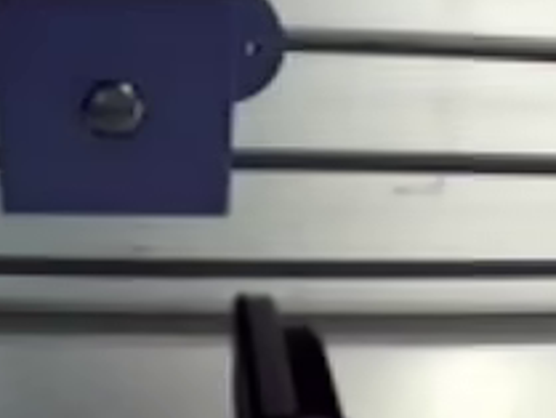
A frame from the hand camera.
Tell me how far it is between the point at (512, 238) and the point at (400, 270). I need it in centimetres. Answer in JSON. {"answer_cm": 5.0}
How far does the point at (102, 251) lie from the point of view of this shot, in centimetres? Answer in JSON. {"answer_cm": 41.5}
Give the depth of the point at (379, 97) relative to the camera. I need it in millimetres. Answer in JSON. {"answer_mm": 395}
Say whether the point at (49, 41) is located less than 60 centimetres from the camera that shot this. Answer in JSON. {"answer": true}
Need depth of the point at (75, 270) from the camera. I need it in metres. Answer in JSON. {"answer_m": 0.422}
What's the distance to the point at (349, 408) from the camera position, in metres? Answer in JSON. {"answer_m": 0.455}
